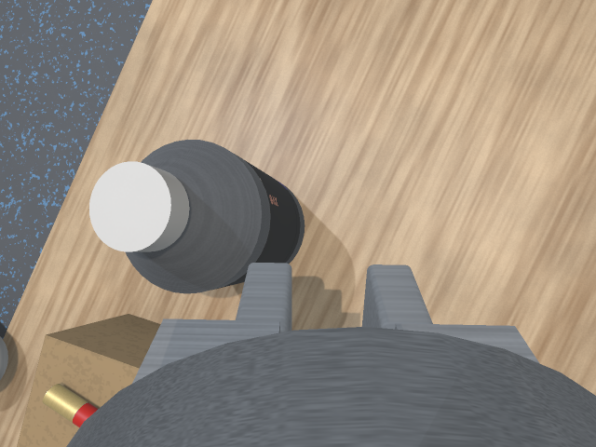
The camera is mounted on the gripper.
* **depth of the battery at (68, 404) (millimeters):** 201
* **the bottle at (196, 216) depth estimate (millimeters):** 154
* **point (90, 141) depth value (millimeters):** 302
